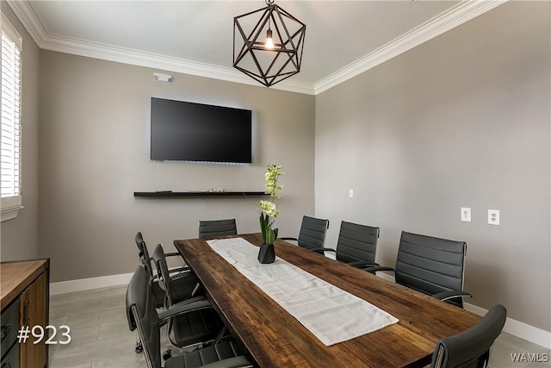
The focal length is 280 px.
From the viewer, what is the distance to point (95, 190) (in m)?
3.43

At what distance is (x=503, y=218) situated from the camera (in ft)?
7.91

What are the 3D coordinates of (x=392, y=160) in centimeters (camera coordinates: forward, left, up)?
(343, -145, 29)

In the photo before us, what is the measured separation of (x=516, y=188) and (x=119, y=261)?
4.33m

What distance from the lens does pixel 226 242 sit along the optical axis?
273 cm

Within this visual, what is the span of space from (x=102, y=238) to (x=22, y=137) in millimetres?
1411

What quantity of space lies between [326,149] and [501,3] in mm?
2649

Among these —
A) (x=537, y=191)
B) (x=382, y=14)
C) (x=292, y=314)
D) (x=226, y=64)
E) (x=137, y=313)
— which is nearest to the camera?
(x=137, y=313)

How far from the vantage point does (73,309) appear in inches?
112

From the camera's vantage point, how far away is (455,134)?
276 centimetres

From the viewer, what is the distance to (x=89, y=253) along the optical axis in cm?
341

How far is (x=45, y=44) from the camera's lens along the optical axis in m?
3.17

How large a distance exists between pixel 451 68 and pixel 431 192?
1278 millimetres

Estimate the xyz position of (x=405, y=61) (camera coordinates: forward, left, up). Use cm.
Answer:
(328, -154, 145)

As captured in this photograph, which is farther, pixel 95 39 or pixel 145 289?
pixel 95 39

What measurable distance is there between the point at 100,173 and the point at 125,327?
75.0 inches

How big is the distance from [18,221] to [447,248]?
3.66 m

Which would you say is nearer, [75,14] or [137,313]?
[137,313]

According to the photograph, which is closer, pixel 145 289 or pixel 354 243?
pixel 145 289

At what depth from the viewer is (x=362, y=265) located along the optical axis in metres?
2.30

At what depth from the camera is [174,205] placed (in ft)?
12.6

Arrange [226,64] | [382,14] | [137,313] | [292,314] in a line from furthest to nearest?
[226,64], [382,14], [292,314], [137,313]

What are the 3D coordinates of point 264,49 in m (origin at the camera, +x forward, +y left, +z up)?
(1.90, 0.07, 0.92)
